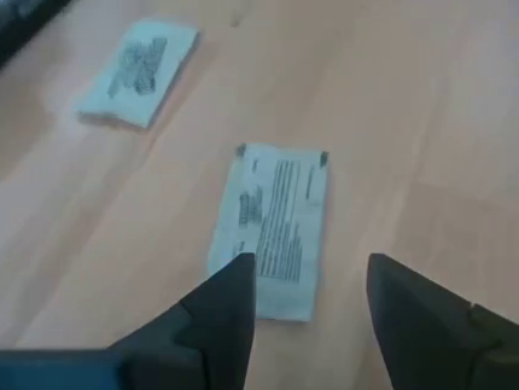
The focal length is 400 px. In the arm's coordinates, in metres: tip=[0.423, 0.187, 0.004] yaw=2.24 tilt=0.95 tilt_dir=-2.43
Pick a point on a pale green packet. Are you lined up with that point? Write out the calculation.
Pale green packet: pixel (126, 95)
Going straight down, the gripper lands at: (315, 296)
Offset right in the image ≈ -0.073 m
Offset up in the image ≈ 0.085 m
Image right, in the arm's axes = (cos(yaw), sin(yaw)) = (cos(2.24), sin(2.24)) = (-0.620, 0.784)
Image up, in the arm's axes = (-sin(yaw), cos(yaw)) = (-0.784, -0.620)
Move = offset right · image right + offset up · image up = -0.073 · (-0.620, 0.784) + 0.085 · (-0.784, -0.620) = (-0.021, -0.110) m
Target = tip + move = (0.423, 0.187) + (-0.021, -0.110) = (0.402, 0.077) m
Distance to move = √((-0.021)² + (-0.110)²) = 0.112 m
Lined up (within 0.02 m)? 0.112 ≥ 0.02, so no
